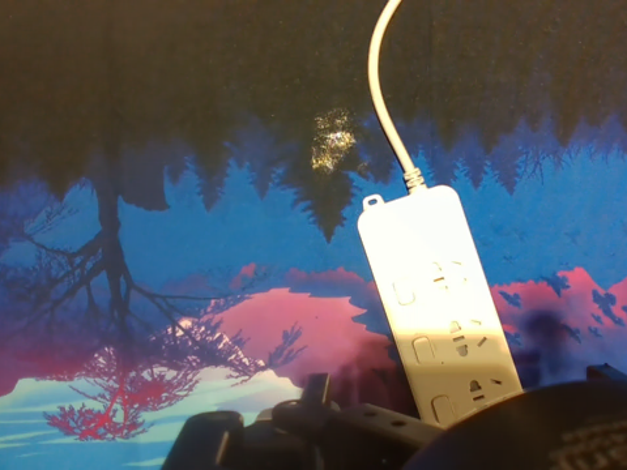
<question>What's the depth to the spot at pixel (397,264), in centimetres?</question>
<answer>Depth: 39.8 centimetres.</answer>
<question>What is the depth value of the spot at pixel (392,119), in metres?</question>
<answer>I'd estimate 0.423 metres.</answer>
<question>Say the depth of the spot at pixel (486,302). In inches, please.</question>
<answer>Close to 15.4 inches.</answer>
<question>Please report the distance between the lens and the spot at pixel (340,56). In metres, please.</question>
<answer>Estimated at 0.425 metres.</answer>
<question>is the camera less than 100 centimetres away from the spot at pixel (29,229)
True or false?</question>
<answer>True</answer>
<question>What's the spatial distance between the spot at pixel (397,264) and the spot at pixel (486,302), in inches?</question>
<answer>Looks like 2.6 inches.</answer>
